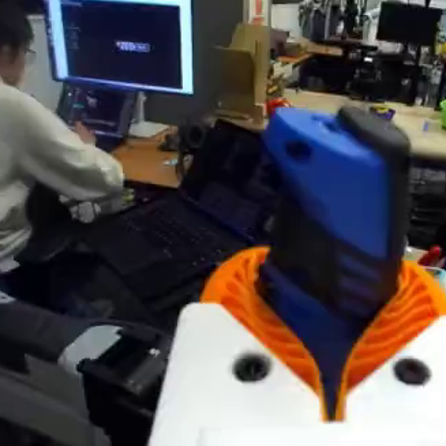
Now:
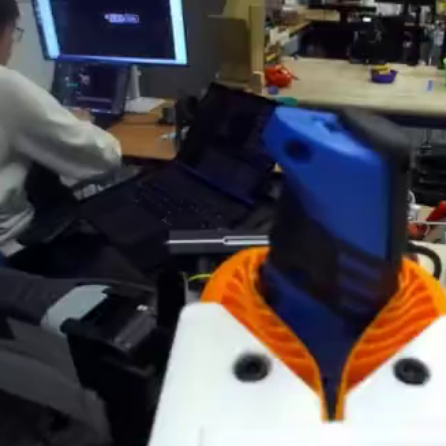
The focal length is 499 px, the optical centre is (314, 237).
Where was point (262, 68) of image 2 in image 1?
[264, 100]
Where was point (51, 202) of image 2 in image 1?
[50, 222]
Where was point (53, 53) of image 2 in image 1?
[62, 75]
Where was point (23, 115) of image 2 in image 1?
[31, 136]
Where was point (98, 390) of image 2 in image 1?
[106, 429]
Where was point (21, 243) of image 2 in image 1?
[17, 261]
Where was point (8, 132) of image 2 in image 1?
[15, 152]
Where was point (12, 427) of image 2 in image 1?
out of view
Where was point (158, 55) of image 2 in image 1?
[165, 83]
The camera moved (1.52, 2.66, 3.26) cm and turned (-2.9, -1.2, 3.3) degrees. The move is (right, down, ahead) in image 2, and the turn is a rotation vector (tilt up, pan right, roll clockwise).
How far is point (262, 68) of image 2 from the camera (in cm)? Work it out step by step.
Same point in image 1: (264, 100)
Lens distortion: small
Without the rotation = (264, 100) rotated by (2.9, 1.2, -3.3) degrees = (265, 76)
Parallax in y = 76 - 68 = 8 px, too small to triangulate
Depth ~ 243.3 cm
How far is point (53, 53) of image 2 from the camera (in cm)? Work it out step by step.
Same point in image 1: (62, 75)
Lens distortion: small
Without the rotation = (62, 75) rotated by (2.9, 1.2, -3.3) degrees = (61, 63)
Parallax in y = 63 - 53 = 10 px
Pixels from centre = 63 - 237 = -174 px
Depth = (focal length * move down - pixels from centre * move ahead) / parallax = (499 * 2.66 - (-174) * 3.26) / 10 = (1327.34 - (-567.24)) / 10 = 1894.58 / 10 = 189.5 cm
